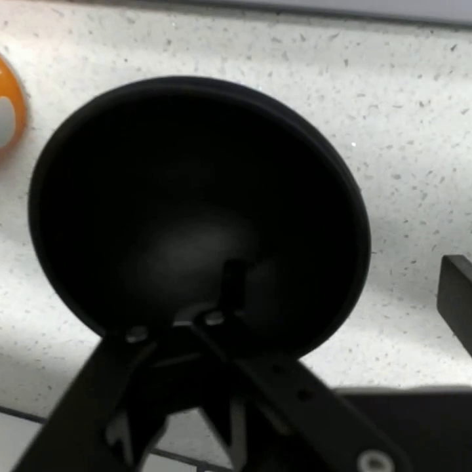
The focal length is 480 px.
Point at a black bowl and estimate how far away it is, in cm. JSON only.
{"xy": [162, 208], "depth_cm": 19.2}
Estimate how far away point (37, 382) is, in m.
0.313
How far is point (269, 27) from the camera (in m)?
0.187
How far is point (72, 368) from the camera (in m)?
0.303
